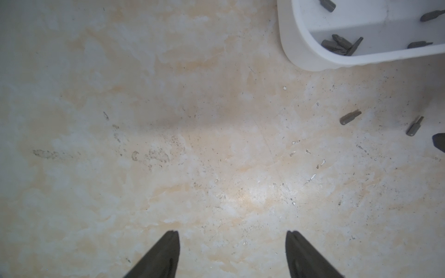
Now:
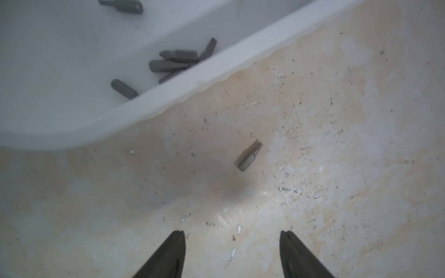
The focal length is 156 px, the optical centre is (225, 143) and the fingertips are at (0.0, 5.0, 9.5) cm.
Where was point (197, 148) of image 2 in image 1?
[321, 101]
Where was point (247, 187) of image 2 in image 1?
[339, 137]
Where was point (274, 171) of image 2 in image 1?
[358, 133]
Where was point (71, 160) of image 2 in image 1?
[248, 79]
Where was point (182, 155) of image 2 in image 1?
[312, 102]
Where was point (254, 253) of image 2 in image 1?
[325, 181]
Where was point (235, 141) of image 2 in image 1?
[344, 105]
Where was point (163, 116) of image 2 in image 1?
[312, 73]
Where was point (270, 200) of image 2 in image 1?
[349, 151]
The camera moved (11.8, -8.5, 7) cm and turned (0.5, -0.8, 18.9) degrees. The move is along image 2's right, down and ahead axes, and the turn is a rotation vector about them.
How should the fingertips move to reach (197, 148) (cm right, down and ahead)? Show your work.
In image 1: (321, 101)
Lens distortion: small
Corrected for the turn = (321, 101) rotated by (-0.5, 0.8, -18.9) degrees = (305, 73)
Shift in x = 305 − 197 = 108 px
Pixels from centre = 305 − 225 = 80 px
Depth = (focal length × move right − pixels from centre × move ahead) / shift = (156 × 11.8 − 80 × 7) / 108 = (1840.8 − 560) / 108 = 1280.8 / 108 = 11.9 cm
Right of the camera = (x − centre x) × depth / focal length = (197 − 225) × 11.9 / 156 = -2.1 cm
Down from the camera = (y − centre y) × depth / focal length = (148 − 143) × 11.9 / 156 = 0.4 cm
Offset = (right, down, depth) − fingertips = (-2.1, 0.4, 11.9) − (0.0, 5.0, 9.5) = (-2.1, -4.6, 2.4) cm
Between the fingers? no
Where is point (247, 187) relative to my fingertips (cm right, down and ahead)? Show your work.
In image 1: (339, 137)
Lens distortion: small
Corrected for the turn = (339, 137) rotated by (-0.5, 0.8, -18.9) degrees = (334, 101)
Shift in x = 334 − 247 = 87 px
Pixels from centre = 334 − 225 = 109 px
Depth = (focal length × move right − pixels from centre × move ahead) / shift = (156 × 11.8 − 109 × 7) / 87 = (1840.8 − 763) / 87 = 1077.8 / 87 = 12.4 cm
Right of the camera ≈ 1.8 cm
Down from the camera ≈ 3.3 cm
Offset = (right, down, depth) − fingertips = (1.8, 3.3, 12.4) − (0.0, 5.0, 9.5) = (1.8, -1.7, 2.9) cm
Between the fingers? no
